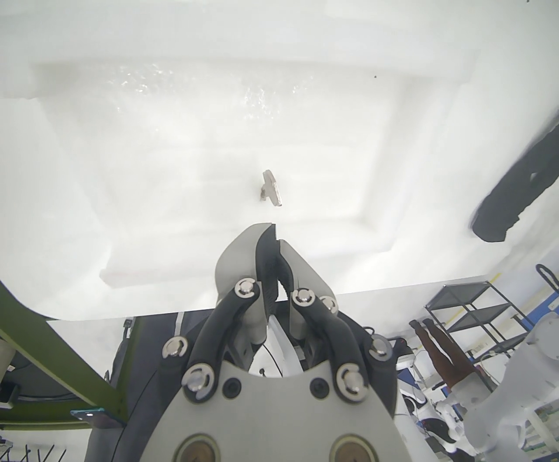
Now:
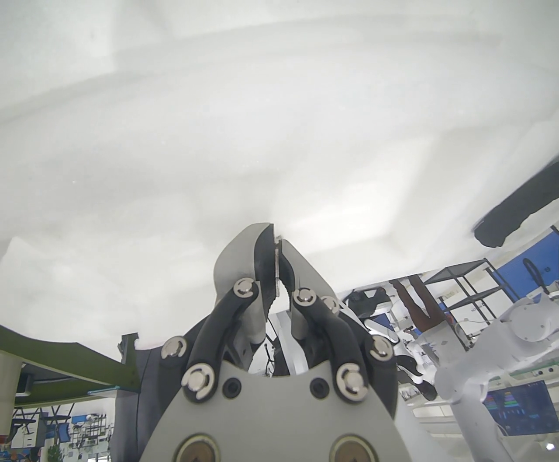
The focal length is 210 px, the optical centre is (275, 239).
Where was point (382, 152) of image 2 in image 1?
[343, 104]
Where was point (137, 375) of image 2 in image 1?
[126, 405]
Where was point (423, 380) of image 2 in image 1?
[457, 448]
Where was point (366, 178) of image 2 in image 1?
[335, 131]
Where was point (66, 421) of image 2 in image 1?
out of view
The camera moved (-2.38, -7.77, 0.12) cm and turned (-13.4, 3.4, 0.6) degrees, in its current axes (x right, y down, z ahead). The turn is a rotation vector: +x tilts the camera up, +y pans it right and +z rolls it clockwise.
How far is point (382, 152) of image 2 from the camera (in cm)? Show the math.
Same point in image 1: (343, 104)
Lens distortion: small
Corrected for the turn = (343, 104) rotated by (13.4, -3.4, -0.6) degrees = (340, 24)
Parallax in y = 24 - 152 = -128 px
Pixels from centre = 24 - 239 = -215 px
Depth = (focal length * move down - pixels from centre * move ahead) / parallax = (210 * (-7.77) - (-215) * 0.12) / (-128) = (-1631.7 - (-25.8)) / (-128) = -1605.9 / (-128) = 12.5 cm
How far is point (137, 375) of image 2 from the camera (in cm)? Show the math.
Same point in image 1: (126, 405)
Lens distortion: too large to triangulate
Depth by eye: about 59.3 cm
